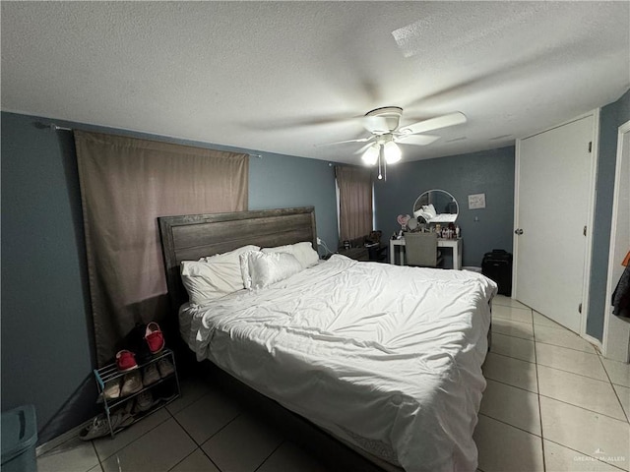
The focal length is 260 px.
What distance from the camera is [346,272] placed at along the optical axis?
2908 millimetres

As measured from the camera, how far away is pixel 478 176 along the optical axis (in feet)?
13.9

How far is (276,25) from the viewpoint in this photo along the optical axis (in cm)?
102

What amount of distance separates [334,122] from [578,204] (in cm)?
252

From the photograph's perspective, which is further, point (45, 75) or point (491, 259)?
point (491, 259)

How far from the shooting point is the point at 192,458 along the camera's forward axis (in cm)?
162

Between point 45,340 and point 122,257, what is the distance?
26.8 inches

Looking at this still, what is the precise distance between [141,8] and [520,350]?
3498mm

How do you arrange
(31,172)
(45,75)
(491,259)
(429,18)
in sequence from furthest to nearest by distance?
(491,259)
(31,172)
(45,75)
(429,18)

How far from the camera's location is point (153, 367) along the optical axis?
210 cm

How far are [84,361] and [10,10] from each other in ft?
6.83

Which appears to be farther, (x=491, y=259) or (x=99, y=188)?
(x=491, y=259)

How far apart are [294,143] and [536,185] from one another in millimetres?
2847

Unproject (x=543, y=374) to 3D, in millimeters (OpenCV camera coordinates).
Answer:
(1856, 1121, 2148)

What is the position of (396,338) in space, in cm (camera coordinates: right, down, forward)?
(46, 58, 150)

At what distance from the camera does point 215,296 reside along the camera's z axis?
7.50 ft

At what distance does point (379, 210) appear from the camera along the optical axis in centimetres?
537

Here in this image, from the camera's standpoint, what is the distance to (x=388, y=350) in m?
1.37

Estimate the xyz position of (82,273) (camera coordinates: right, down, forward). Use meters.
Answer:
(-1.68, 0.27, 1.91)

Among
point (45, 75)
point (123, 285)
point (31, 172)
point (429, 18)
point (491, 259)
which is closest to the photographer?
point (429, 18)

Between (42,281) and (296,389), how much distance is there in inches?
71.2

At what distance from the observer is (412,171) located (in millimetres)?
4879
